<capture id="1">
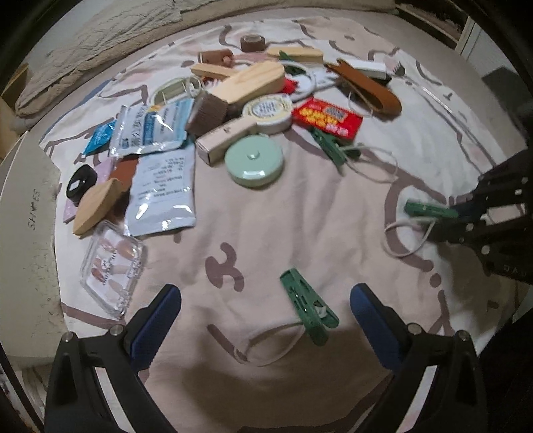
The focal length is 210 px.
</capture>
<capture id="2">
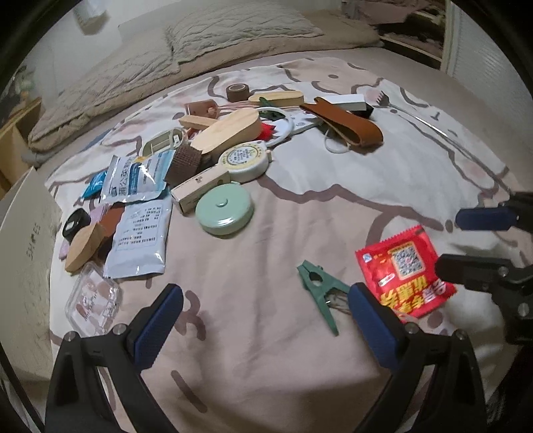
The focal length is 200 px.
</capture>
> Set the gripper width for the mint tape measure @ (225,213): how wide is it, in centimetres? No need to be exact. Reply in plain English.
I'd put it at 5 centimeters.
